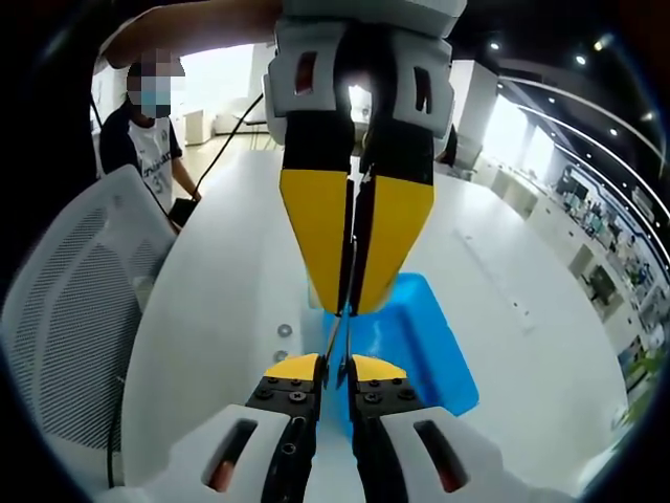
Pick the nearer of the surface at (x=343, y=100) and the surface at (x=450, y=221). Reply in plain English. Going with the surface at (x=343, y=100).
depth from camera for the surface at (x=392, y=408)
In cm, please. Reply in plain English. 6.1 centimeters, roughly.
Would you say the surface at (x=168, y=346) is behind the surface at (x=157, y=170), depth-wise, from the camera's view? No.
Range to the surface at (x=493, y=366)? In cm, please. Reply in plain English. About 21.5 centimeters.
What is the Euclidean distance between the surface at (x=392, y=408) and the surface at (x=361, y=240)? In cm, please. Reply in plain English. Somewhere around 5.9 centimeters.
